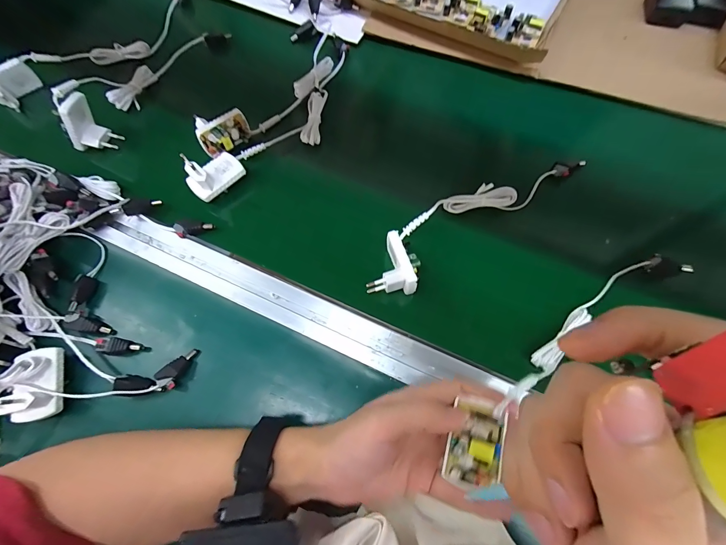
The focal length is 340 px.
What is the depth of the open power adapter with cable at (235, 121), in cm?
43.1
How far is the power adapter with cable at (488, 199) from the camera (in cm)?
36.2
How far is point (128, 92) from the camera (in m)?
0.40
